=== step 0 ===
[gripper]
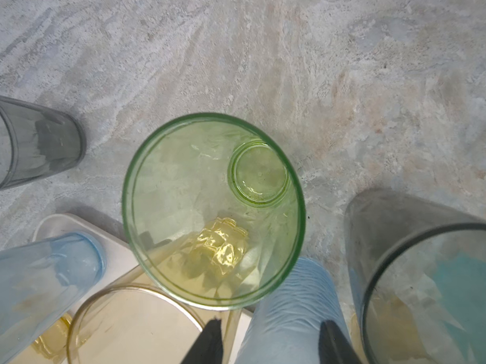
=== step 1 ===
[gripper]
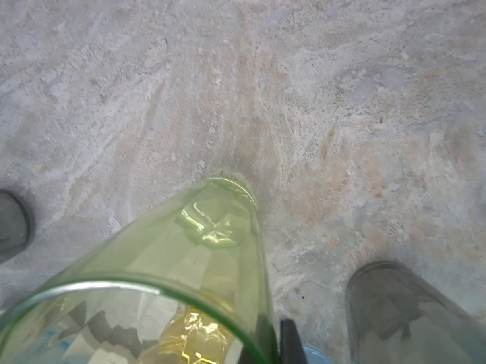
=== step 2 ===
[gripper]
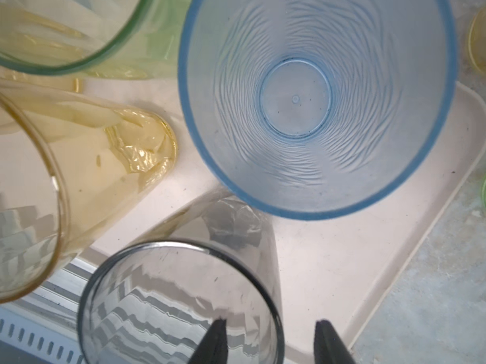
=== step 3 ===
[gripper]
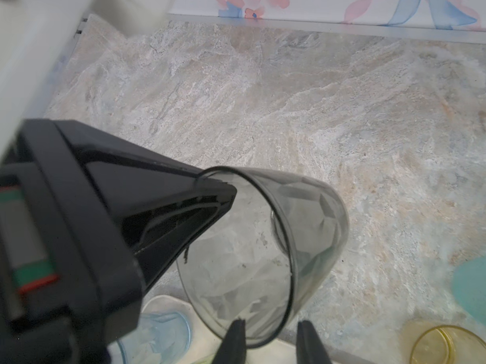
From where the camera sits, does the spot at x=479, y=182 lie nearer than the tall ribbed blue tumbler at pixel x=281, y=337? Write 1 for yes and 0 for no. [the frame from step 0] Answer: 0
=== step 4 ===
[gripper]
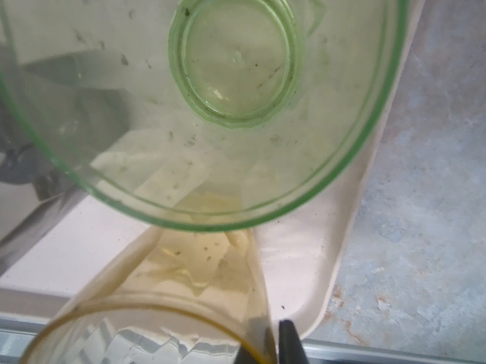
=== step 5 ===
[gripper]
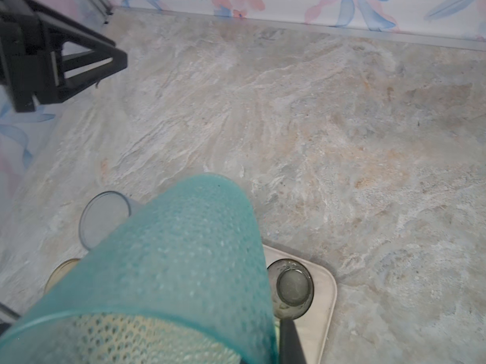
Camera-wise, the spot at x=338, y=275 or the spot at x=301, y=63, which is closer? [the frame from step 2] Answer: The spot at x=301, y=63
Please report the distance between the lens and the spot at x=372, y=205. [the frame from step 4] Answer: 140 mm
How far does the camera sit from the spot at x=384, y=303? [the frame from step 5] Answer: 381 mm
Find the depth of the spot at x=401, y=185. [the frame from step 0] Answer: 227 mm
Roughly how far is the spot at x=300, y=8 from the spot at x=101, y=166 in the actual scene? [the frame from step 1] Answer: 190 mm
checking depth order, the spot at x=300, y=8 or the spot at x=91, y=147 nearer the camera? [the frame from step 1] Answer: The spot at x=300, y=8
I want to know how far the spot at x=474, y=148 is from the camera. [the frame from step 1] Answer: 173 mm
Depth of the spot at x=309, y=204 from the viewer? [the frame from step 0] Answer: 250 mm
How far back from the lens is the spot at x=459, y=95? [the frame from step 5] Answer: 433 mm
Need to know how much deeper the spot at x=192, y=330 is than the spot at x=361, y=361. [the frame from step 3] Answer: 69 mm
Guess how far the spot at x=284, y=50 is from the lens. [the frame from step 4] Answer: 117 mm
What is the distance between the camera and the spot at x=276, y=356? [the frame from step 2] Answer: 106 mm
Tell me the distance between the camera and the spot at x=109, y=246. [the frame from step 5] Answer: 85 mm
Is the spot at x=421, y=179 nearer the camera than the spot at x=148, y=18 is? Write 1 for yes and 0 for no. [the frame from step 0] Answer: 1
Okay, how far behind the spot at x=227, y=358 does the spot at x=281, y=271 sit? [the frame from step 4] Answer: 79 mm
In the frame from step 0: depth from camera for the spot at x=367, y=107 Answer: 225 mm
